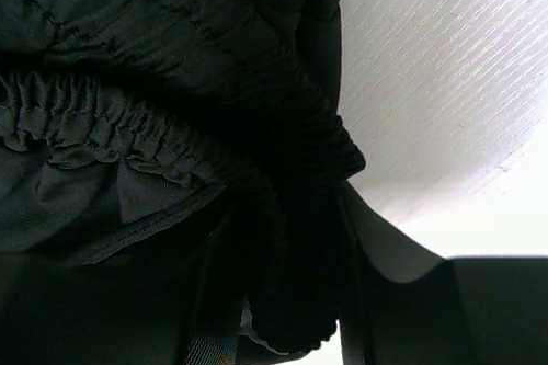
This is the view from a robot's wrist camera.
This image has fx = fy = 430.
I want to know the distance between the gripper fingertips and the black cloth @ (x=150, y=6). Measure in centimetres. 7.4
